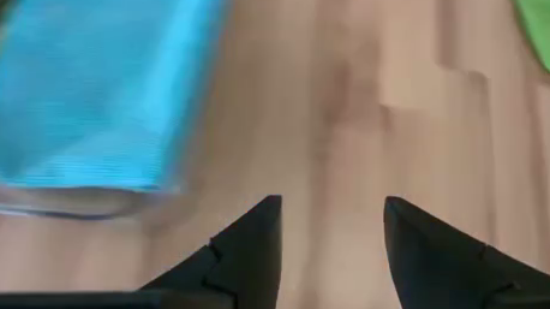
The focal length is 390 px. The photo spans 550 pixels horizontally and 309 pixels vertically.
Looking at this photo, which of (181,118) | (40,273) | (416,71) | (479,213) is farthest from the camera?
(416,71)

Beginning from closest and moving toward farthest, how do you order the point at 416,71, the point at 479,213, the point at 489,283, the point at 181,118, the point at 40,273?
the point at 489,283 < the point at 181,118 < the point at 40,273 < the point at 479,213 < the point at 416,71

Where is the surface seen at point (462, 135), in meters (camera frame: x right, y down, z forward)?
(0.143, -0.015, 0.285)

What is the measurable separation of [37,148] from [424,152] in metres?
0.250

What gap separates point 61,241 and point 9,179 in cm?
4.7

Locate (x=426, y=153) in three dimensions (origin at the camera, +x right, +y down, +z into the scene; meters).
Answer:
(0.112, -0.001, 0.279)

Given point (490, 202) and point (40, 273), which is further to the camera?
point (490, 202)

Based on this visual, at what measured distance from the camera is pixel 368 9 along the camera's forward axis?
1.041 feet

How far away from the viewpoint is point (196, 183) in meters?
0.261

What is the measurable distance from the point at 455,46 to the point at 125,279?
11.78 inches

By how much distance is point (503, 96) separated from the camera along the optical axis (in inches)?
11.77

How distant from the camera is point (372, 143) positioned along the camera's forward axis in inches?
10.97

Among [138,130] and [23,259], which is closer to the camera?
[138,130]

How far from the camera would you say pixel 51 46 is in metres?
0.248

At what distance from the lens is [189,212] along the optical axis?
0.255m

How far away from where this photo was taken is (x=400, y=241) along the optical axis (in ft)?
0.298

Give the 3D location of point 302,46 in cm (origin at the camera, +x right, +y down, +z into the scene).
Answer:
(2.2, -8.5, 30.1)

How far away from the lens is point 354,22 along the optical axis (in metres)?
0.312

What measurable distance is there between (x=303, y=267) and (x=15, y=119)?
0.192 metres

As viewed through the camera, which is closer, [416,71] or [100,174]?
[100,174]

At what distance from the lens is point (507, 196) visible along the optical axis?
27.2cm

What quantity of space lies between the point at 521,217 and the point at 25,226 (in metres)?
0.329

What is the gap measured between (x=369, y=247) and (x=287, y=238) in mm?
54
